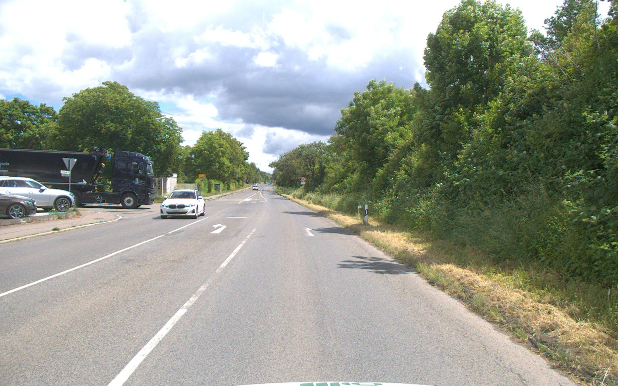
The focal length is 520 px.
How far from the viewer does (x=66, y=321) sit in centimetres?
588

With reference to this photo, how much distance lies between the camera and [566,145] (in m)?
10.8

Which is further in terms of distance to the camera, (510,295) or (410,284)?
(410,284)

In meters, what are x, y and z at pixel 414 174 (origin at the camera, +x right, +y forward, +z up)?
(4.55, 23.50, 0.68)

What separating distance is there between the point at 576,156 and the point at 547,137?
5.53ft

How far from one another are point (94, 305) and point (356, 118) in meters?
31.8

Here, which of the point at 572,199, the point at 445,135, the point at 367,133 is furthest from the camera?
the point at 367,133

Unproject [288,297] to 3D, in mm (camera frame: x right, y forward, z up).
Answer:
(-359, 7233, -1431)

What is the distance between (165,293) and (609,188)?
23.3ft

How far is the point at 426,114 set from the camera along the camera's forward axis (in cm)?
2235

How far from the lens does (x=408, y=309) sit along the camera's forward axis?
675 centimetres

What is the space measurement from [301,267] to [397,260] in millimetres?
2853

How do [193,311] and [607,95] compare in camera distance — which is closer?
[193,311]

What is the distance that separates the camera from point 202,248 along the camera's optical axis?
1311 centimetres

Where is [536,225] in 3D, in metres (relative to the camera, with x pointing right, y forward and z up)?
(4.10, 9.61, -0.64)

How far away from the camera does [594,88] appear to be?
10.9m

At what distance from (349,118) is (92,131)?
78.5 ft

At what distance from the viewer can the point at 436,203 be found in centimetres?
1756

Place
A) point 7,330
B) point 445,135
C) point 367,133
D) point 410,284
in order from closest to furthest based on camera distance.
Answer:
point 7,330 → point 410,284 → point 445,135 → point 367,133

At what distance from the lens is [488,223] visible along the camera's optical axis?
12.8 meters

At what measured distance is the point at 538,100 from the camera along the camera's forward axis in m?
14.4

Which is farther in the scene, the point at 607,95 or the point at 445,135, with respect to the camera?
the point at 445,135

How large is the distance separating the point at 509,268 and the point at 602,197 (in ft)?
6.52
